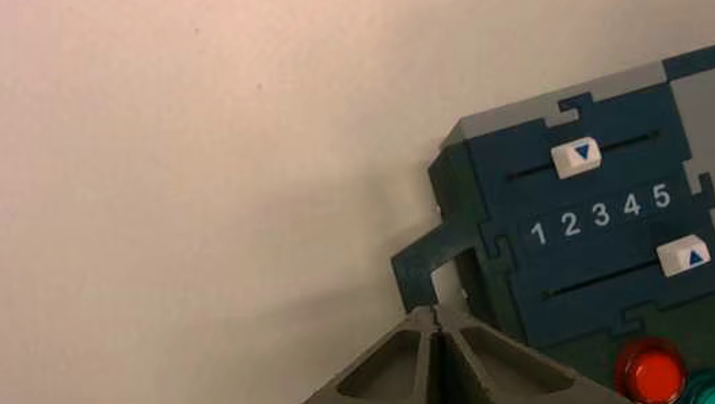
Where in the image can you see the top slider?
(575,156)
